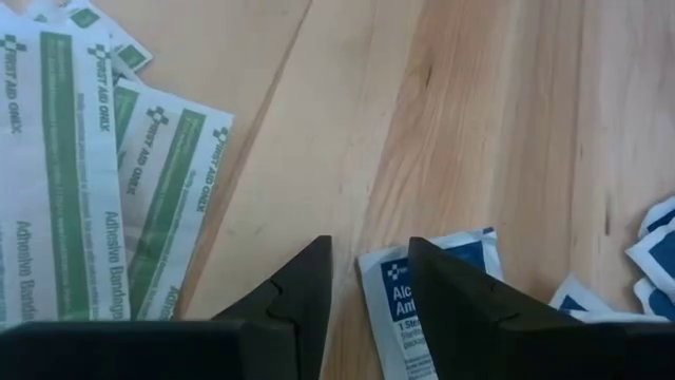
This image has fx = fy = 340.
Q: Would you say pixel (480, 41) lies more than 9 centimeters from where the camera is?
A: Yes
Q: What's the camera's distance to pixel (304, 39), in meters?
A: Depth: 0.132 meters.
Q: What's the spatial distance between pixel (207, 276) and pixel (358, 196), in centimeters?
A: Close to 5.4 centimeters.
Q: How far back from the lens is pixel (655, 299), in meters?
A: That's 0.126 meters.
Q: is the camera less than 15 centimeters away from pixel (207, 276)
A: Yes
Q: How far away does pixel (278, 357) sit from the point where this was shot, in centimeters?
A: It's roughly 4.9 centimeters from the lens.
